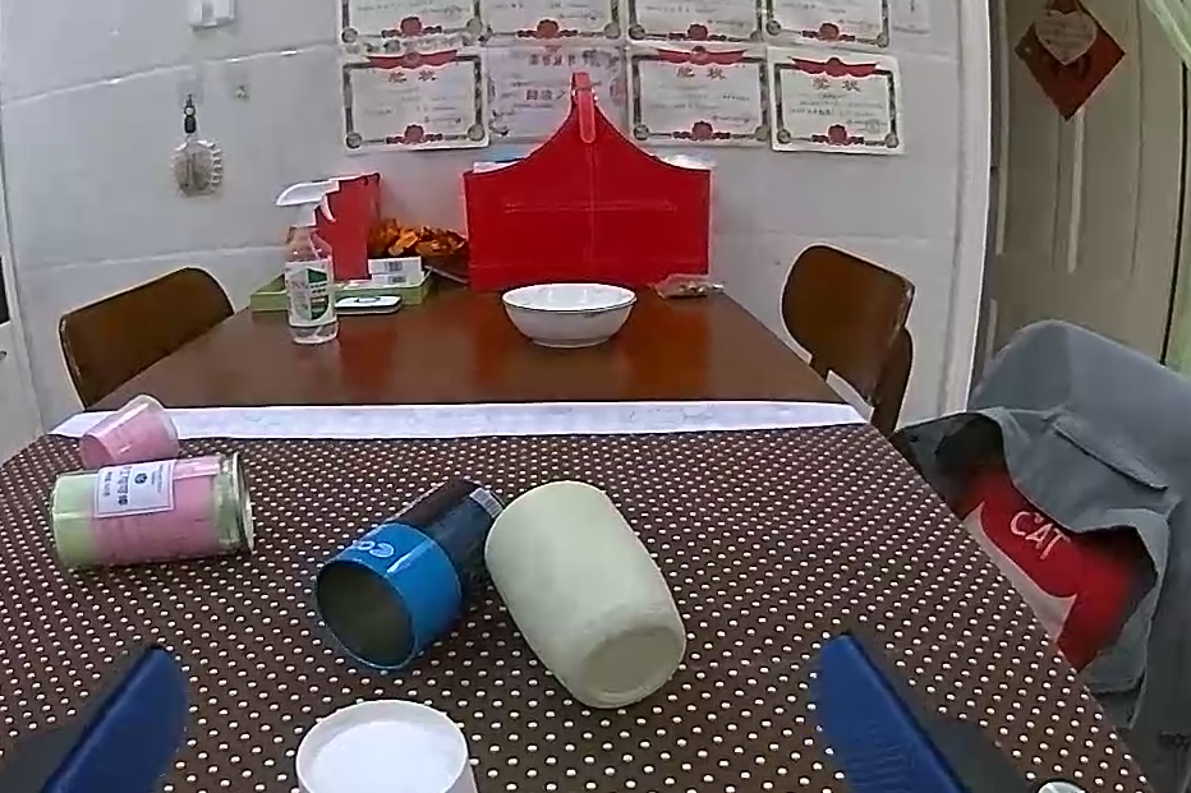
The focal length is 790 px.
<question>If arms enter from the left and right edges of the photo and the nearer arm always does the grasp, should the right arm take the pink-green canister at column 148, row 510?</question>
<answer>no</answer>
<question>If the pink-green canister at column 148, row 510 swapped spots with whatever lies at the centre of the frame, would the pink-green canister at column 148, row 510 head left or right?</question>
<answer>right</answer>
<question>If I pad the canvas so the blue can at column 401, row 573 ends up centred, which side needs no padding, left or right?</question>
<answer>right</answer>
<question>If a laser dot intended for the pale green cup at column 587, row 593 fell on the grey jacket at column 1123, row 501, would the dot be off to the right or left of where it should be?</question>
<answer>right</answer>
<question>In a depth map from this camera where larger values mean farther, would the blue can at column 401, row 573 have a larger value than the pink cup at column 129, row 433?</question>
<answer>no</answer>
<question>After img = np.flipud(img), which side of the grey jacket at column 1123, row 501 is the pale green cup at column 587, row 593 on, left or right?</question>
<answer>left</answer>
